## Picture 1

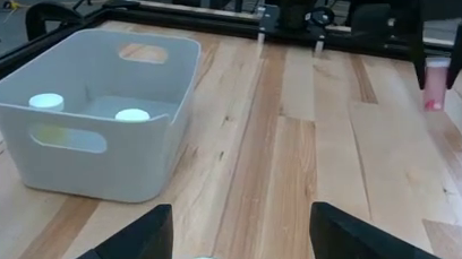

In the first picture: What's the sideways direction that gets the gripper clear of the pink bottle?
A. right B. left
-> B
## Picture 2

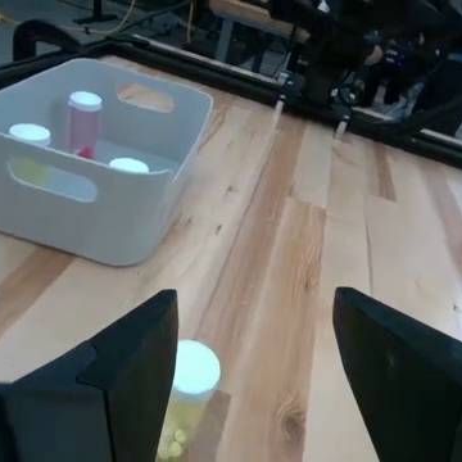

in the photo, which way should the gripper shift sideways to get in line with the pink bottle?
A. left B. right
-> A
